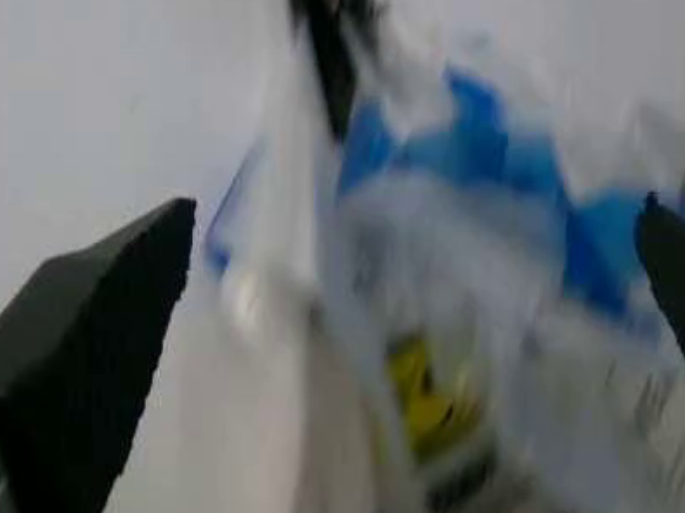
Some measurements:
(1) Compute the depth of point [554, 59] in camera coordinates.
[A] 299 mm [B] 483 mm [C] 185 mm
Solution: [B]
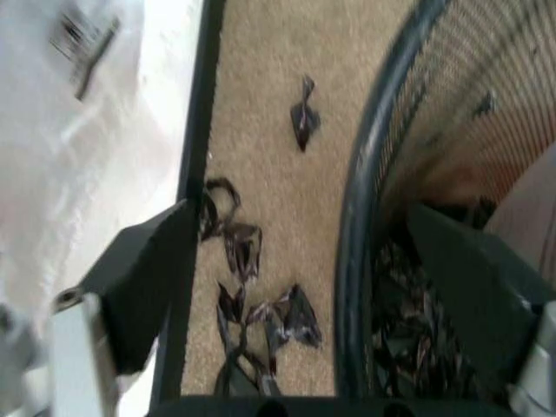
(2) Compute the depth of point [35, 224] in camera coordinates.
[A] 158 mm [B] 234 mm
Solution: [A]
